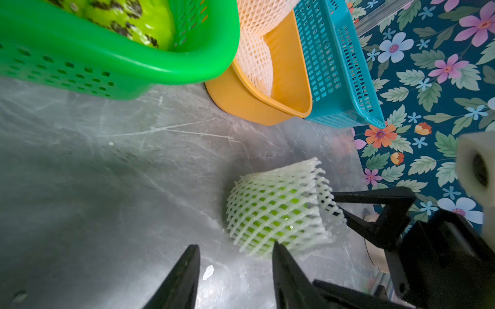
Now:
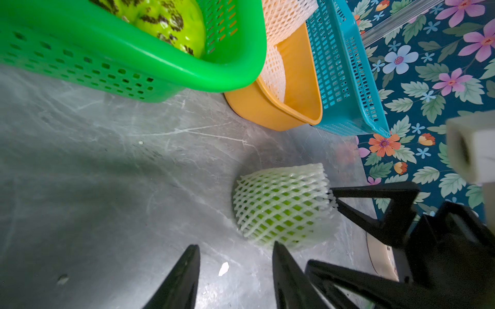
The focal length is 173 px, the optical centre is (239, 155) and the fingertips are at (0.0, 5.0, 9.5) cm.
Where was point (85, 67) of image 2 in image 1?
[27, 62]
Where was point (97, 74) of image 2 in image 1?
[44, 69]
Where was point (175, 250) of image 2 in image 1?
[153, 256]
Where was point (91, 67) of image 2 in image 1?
[33, 62]
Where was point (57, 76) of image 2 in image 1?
[5, 74]
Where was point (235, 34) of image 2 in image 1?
[206, 20]
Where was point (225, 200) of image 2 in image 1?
[210, 200]
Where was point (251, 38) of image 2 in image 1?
[222, 23]
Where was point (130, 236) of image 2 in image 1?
[100, 244]
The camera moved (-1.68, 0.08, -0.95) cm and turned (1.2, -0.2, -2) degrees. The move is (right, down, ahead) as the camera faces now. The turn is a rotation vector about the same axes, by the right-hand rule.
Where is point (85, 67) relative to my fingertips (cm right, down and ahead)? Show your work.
Same point in image 1: (27, 62)
Lens distortion: small
With the camera's turn undone = (27, 62) rotated by (-1.2, 0.2, 2) degrees = (34, 60)
Disparity in x = 34 - 85 = -51 px
Pixels from centre = 34 - 239 = -205 px
Depth = (focal length * move right - pixels from centre * move ahead) / disparity = (173 * (-1.68) - (-205) * (-0.95)) / (-51) = (-290.64 - 194.75) / (-51) = -485.39 / (-51) = 9.5 cm
Right of the camera: about -8.5 cm
Down from the camera: about -4.6 cm
From the fingertips = (right, down, depth) - fingertips = (-8.5, -4.6, 9.5) - (0.0, 5.0, 9.5) = (-8.5, -9.6, 0.0) cm
Between the fingers? no
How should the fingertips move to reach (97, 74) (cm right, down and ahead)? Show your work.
Same point in image 1: (44, 69)
Lens distortion: small
With the camera's turn undone = (44, 69) rotated by (-1.2, 0.2, 2) degrees = (50, 67)
Disparity in x = 50 - 97 = -47 px
Pixels from centre = 50 - 239 = -189 px
Depth = (focal length * move right - pixels from centre * move ahead) / disparity = (173 * (-1.68) - (-189) * (-0.95)) / (-47) = (-290.64 - 179.55) / (-47) = -470.19 / (-47) = 10.0 cm
Right of the camera: about -8.2 cm
Down from the camera: about -4.4 cm
From the fingertips = (right, down, depth) - fingertips = (-8.2, -4.4, 10.0) - (0.0, 5.0, 9.5) = (-8.2, -9.4, 0.5) cm
Between the fingers? no
